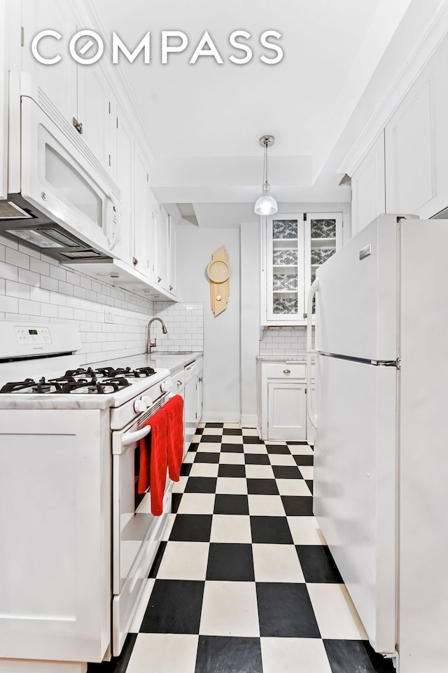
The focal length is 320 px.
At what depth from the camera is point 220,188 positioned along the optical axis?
109 inches

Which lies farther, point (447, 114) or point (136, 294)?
point (136, 294)

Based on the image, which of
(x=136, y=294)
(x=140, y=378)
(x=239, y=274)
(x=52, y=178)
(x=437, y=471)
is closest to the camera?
(x=437, y=471)

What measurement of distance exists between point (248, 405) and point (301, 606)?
259cm

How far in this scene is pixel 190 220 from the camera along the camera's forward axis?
399cm

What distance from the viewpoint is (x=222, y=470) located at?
2547 millimetres

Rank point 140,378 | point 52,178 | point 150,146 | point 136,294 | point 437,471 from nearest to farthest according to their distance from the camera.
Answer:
point 437,471 < point 52,178 < point 140,378 < point 150,146 < point 136,294

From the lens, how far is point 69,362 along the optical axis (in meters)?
1.77

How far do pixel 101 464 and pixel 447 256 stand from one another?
1.23 m

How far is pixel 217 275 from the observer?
13.0 ft

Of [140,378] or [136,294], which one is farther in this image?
[136,294]

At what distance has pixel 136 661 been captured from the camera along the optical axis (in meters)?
1.07

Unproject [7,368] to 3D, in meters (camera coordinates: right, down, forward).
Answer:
(-0.88, 0.13, 1.30)

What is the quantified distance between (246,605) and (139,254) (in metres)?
2.13

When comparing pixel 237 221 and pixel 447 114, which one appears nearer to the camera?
pixel 447 114

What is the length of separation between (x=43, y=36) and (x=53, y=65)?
86 mm

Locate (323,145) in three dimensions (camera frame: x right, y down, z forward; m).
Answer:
(0.76, -1.46, 2.46)

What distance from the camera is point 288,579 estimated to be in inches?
56.6

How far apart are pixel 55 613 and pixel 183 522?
36.7 inches

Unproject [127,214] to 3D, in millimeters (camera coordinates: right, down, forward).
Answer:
(-641, -807, 2129)

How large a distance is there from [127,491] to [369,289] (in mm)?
1080

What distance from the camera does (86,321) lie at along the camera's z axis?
210cm

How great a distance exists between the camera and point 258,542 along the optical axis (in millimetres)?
1682
